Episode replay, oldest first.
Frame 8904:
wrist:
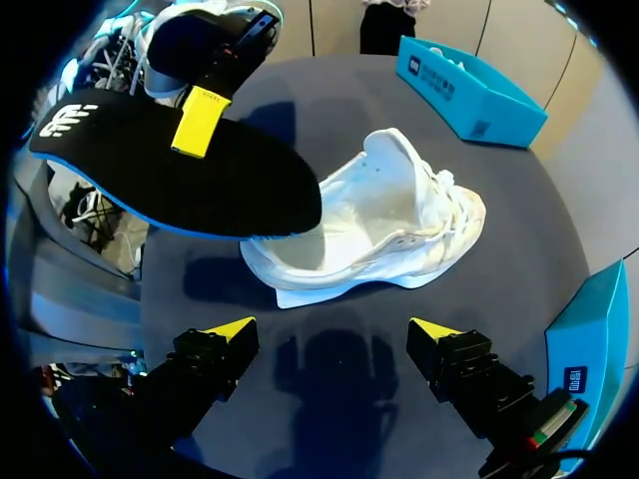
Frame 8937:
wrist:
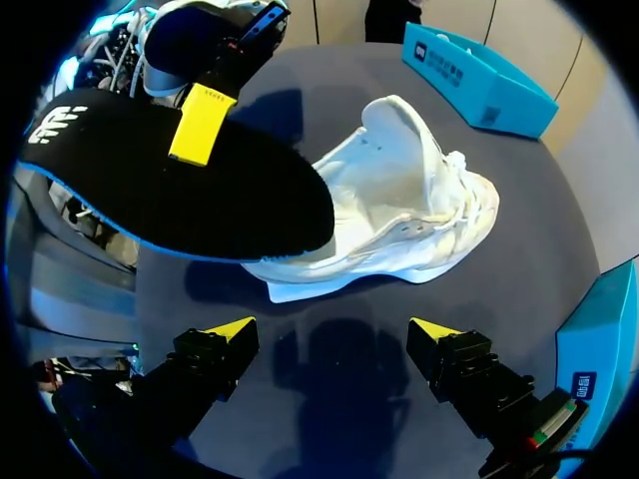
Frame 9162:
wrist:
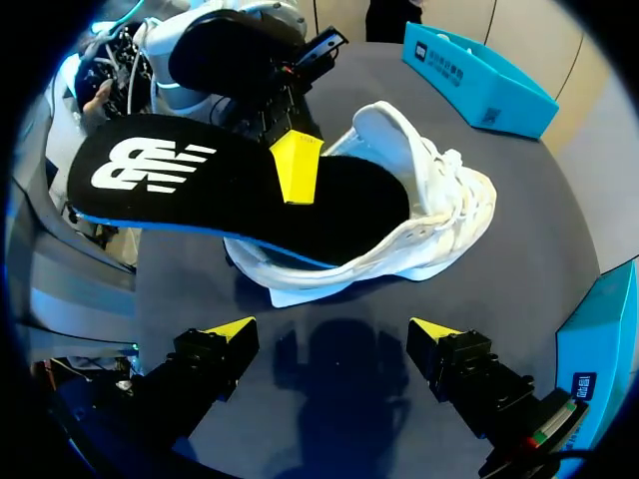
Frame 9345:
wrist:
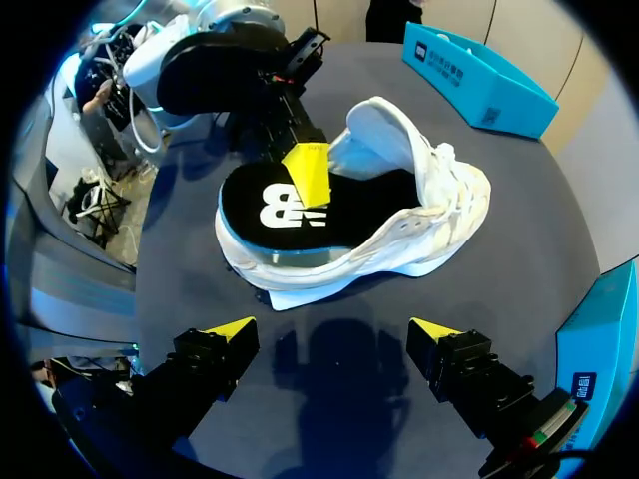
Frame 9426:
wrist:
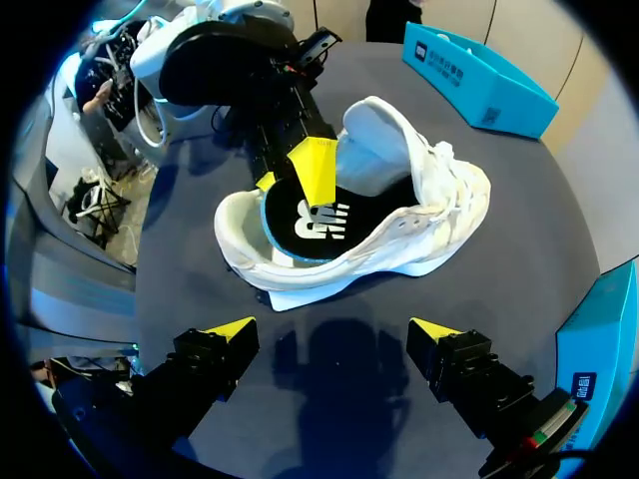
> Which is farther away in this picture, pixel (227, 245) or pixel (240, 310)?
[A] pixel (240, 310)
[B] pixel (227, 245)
A
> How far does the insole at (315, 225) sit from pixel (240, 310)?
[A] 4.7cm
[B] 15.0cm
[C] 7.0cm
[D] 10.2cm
B
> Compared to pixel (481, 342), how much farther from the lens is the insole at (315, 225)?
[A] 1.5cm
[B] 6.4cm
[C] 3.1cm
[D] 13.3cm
B
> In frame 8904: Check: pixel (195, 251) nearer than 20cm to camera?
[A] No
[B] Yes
A
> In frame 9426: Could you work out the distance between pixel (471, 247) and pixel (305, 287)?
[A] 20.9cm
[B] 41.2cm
A
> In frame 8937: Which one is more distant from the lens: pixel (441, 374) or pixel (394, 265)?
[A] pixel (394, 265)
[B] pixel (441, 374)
A
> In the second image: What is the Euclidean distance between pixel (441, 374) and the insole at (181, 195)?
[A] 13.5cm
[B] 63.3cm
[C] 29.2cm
A
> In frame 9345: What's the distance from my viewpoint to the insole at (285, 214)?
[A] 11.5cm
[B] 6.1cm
A
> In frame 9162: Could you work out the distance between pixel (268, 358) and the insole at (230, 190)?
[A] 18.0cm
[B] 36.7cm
A
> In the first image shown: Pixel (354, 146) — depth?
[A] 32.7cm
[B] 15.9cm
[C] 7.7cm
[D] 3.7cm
A
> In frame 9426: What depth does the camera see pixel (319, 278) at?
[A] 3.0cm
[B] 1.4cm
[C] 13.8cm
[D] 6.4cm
C
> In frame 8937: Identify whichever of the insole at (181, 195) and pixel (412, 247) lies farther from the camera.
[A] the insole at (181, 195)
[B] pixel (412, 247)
B
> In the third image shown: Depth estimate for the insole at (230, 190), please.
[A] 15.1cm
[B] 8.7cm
B
